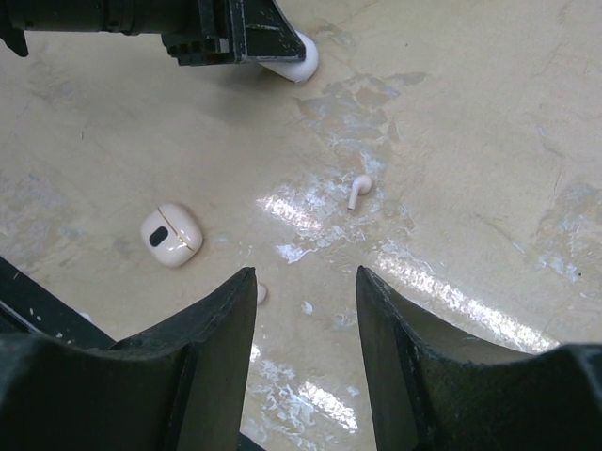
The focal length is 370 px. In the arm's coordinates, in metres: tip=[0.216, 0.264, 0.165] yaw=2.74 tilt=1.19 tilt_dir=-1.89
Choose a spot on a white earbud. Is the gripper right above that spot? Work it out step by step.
White earbud: at (362, 183)
Where the gripper would land: (344, 311)
Offset right in the image ≈ 0.020 m
Offset up in the image ≈ 0.100 m
Image right, in the arm's axes = (cos(yaw), sin(yaw)) = (cos(2.74), sin(2.74)) = (-0.920, 0.391)
Image up, in the arm's axes = (-sin(yaw), cos(yaw)) = (-0.391, -0.920)
Move = offset right × image right + offset up × image up = 0.020 × (-0.920, 0.391) + 0.100 × (-0.391, -0.920) = (-0.058, -0.084) m
Target = tip + move = (0.216, 0.264) + (-0.058, -0.084) = (0.158, 0.180) m
Length of the move = √((-0.058)² + (-0.084)²) = 0.102 m
Lined up (within 0.02 m)? 0.102 ≥ 0.02, so no
